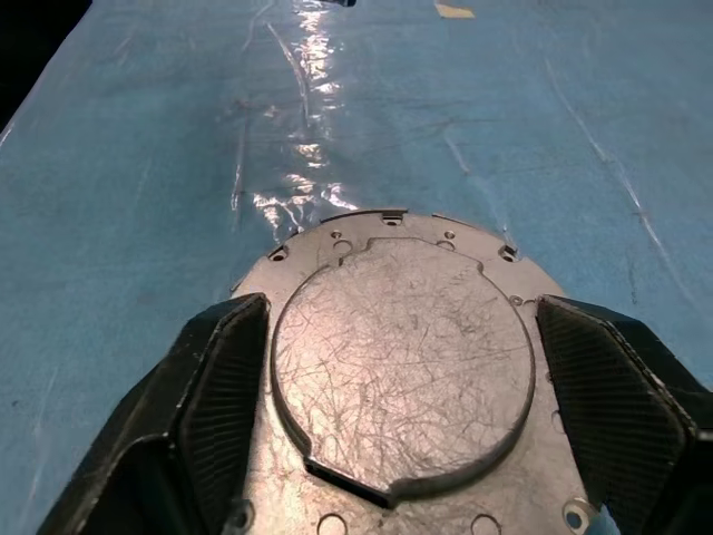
Comparing the point at (650, 35) with the lid at pixel (401, 356), the object at greater depth is the point at (650, 35).
For the point at (136, 211) versus the point at (284, 281), the deeper object is the point at (136, 211).
The z-distance from the camera to the point at (467, 440) is 7.8 cm.
Along the camera's viewing axis, the point at (645, 128) is 22.6 cm out.
In the real scene, the point at (645, 128) and the lid at pixel (401, 356) are separated by 21.7 cm, point to point.
The point at (284, 281) and the point at (555, 181) are 14.7 cm apart.
From where the picture was taken, the point at (555, 181) is about 19.9 cm away.
